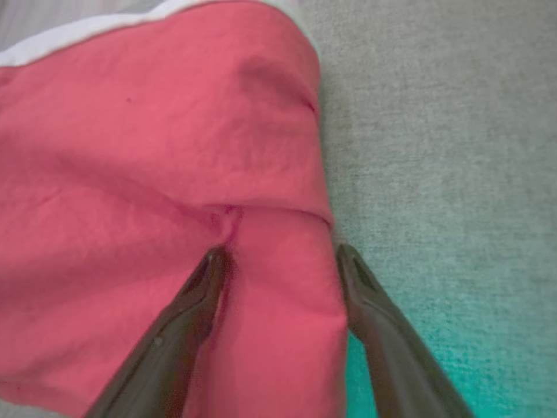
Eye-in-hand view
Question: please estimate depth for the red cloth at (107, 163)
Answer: 8.7 cm

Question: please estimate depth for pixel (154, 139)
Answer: 8.3 cm

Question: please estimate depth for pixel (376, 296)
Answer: 7.8 cm

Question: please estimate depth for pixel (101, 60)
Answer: 10.4 cm

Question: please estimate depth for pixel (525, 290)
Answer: 8.2 cm

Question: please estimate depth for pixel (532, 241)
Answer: 8.6 cm

